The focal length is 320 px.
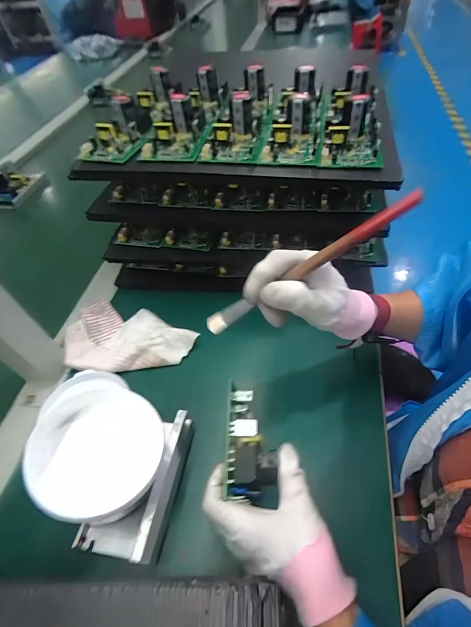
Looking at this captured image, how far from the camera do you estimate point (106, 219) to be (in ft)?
1.50

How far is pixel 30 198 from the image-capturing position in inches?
29.65

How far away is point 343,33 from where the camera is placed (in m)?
1.46

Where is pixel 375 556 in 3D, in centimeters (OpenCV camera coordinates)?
(13.0, 22.7, 28.2)

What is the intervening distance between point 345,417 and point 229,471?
0.16m

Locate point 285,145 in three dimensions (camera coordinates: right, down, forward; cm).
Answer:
(6.3, -20.2, 40.0)

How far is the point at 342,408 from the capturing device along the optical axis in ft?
1.21

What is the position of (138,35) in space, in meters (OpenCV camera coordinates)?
(-0.455, -1.324, 1.649)

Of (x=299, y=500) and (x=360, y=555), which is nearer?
(x=299, y=500)

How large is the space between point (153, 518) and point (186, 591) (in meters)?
0.10

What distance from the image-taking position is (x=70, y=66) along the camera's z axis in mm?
1463

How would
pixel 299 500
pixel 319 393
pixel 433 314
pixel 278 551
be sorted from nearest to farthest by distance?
pixel 278 551
pixel 299 500
pixel 433 314
pixel 319 393

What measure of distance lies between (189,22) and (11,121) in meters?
0.99

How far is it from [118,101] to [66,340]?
31.7cm

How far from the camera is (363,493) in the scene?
1.055 feet

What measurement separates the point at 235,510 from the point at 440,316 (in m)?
0.28

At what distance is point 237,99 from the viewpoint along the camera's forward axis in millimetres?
402

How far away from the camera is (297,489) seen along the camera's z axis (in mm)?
261

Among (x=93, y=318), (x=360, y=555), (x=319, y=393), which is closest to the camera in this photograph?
(x=360, y=555)

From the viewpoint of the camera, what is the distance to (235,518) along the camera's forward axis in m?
0.25

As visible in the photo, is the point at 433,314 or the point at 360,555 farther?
the point at 433,314

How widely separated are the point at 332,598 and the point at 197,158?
0.45 m

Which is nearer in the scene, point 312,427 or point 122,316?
point 312,427
